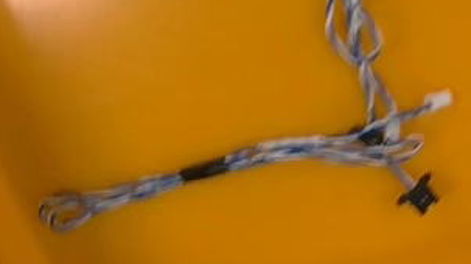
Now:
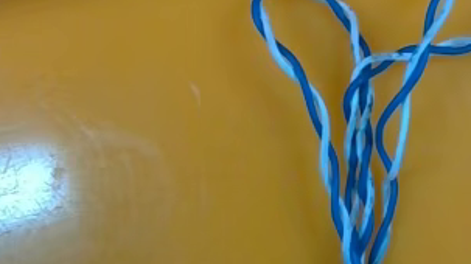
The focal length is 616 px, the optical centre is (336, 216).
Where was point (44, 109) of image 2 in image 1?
out of view
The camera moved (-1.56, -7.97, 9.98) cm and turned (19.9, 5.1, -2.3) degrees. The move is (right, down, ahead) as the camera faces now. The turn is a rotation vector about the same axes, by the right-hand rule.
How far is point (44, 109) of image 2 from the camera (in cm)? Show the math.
Match in image 1: out of view, so can't triangulate
Estimated depth ≈ 9.9 cm
